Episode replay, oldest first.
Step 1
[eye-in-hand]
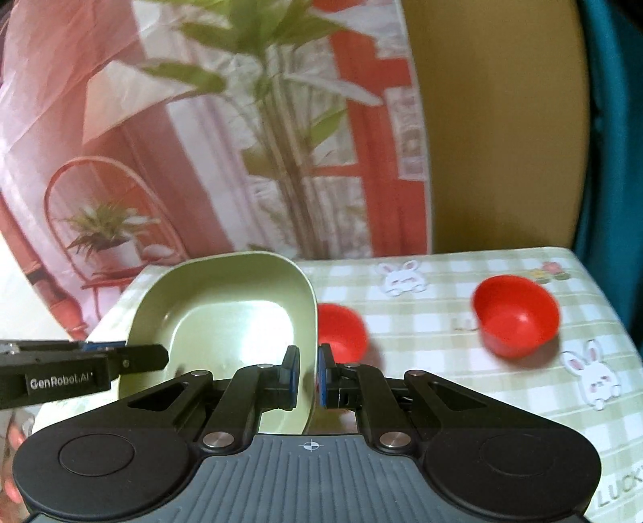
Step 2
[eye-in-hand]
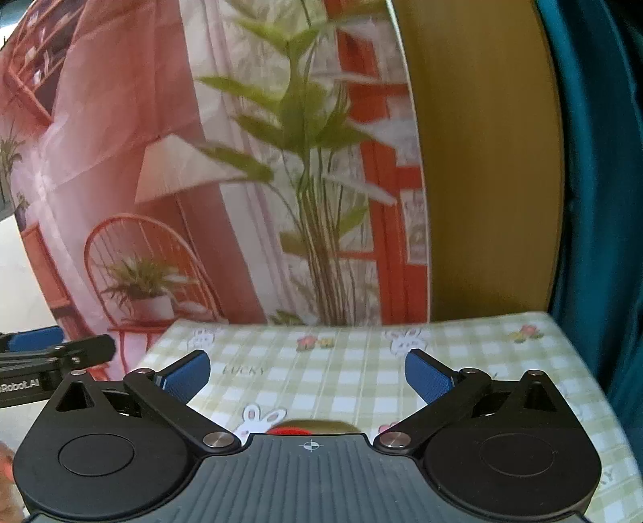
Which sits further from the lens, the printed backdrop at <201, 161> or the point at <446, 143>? the printed backdrop at <201, 161>
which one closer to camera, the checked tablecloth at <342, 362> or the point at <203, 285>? the checked tablecloth at <342, 362>
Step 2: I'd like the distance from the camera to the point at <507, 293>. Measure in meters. approx. 0.574 metres
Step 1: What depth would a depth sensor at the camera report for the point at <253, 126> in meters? approx. 0.440 metres
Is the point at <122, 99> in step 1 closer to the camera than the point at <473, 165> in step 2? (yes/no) yes
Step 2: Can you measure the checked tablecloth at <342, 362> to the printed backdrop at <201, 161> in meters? approx. 0.486 metres
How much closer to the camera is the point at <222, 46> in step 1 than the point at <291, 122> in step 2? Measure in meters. 0.154 metres
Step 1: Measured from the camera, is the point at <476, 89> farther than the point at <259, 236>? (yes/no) no
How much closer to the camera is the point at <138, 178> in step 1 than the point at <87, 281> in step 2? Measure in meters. 0.243 metres
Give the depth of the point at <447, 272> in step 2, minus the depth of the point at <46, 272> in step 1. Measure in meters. -0.121 metres
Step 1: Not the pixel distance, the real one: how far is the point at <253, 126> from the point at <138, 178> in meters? approx. 0.275 metres
